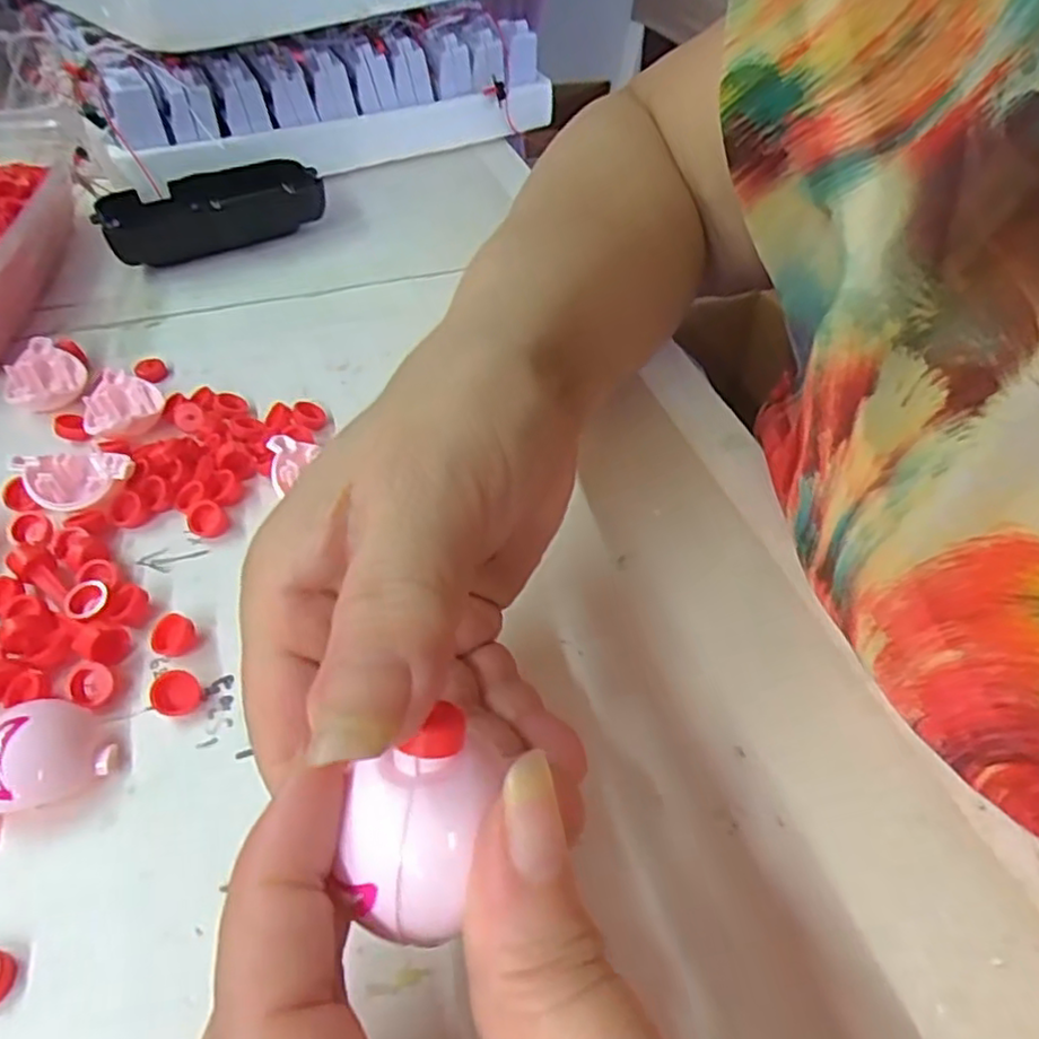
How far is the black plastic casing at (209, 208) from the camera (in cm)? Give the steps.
Edges: (104, 237), (325, 189)
Actual span ≈ 12.2 cm
Apparent span = √((325 - 104)² + (237 - 189)²) = 226 px
Focal length ≈ 730 px
Depth = focal length · actual span / apparent span = 730 · 12.2 / 226 = 39.4 cm
